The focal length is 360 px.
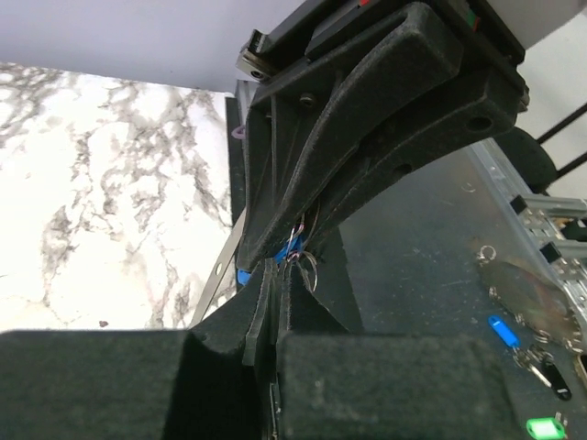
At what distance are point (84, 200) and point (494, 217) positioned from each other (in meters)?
0.666

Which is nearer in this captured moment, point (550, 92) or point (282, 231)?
point (282, 231)

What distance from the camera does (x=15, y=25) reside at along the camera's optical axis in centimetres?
56.0

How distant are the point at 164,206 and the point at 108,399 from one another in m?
0.479

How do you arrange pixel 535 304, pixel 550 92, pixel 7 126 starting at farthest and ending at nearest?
pixel 550 92 > pixel 535 304 > pixel 7 126

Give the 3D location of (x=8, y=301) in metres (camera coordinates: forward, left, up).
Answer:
(0.358, 0.290, -0.077)

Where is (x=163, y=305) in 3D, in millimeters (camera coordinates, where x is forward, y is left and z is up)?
(397, 147, -90)

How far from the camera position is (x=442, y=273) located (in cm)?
53.6

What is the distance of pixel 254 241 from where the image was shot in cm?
16.0

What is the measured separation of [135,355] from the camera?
0.033 meters

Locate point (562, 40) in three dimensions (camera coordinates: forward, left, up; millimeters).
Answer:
(1697, -1269, 876)

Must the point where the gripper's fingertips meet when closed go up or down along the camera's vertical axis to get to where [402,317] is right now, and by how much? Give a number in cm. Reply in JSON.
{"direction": "down", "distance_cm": 10.3}

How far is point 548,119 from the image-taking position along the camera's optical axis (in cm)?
178.8

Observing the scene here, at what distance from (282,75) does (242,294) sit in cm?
9.5

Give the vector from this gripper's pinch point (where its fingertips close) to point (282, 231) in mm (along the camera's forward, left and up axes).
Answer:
(1, -1, 16)

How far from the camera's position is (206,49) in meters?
0.638

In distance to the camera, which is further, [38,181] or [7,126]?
[7,126]

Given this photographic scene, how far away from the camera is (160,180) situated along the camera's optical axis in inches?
19.95

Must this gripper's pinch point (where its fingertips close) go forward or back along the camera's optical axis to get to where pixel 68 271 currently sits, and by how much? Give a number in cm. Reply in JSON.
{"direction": "forward", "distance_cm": 24.3}

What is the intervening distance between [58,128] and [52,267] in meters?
0.237

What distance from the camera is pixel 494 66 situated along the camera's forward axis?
10.9 cm

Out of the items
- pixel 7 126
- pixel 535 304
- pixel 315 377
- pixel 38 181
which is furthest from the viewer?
pixel 535 304

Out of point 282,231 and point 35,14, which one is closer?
point 282,231

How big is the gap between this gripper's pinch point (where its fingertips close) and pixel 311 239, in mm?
19

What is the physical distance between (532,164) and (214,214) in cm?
115.8

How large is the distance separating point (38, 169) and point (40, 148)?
41 mm

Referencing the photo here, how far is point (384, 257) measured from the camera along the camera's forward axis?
52.6 centimetres
